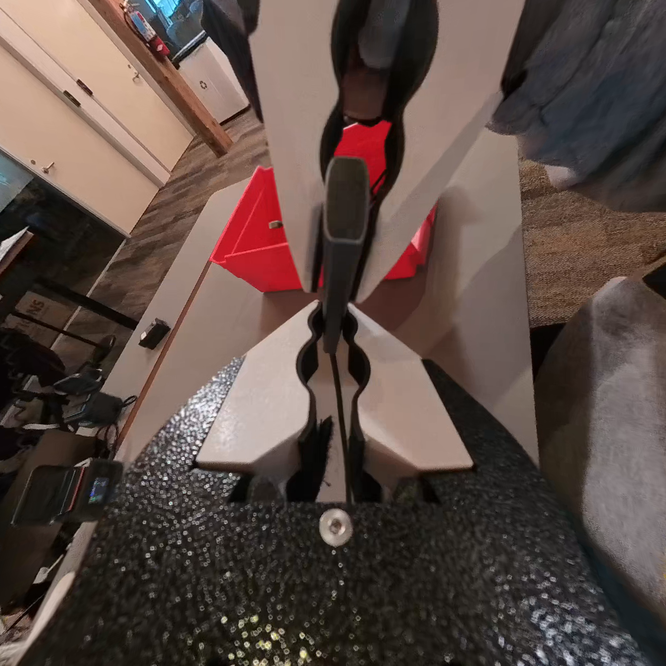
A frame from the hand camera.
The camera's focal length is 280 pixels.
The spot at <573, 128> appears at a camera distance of 0.192 m.
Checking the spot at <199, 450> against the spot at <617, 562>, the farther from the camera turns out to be the spot at <617, 562>.
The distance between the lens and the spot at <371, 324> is 0.114 m.
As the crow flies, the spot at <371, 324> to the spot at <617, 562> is 0.251 m.
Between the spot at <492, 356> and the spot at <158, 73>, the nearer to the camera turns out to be the spot at <492, 356>.
